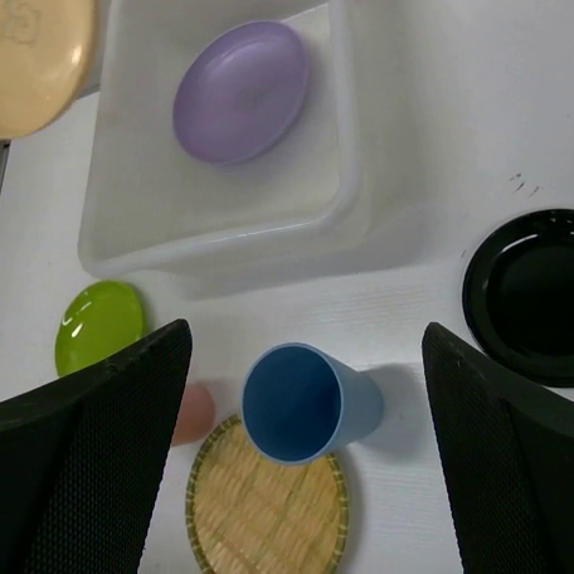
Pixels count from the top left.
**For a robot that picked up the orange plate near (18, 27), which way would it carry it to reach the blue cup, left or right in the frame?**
right

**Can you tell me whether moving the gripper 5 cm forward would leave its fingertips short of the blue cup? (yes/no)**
yes

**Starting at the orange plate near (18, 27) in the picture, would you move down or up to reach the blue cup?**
down

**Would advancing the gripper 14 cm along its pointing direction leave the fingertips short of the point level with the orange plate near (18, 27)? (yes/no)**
yes

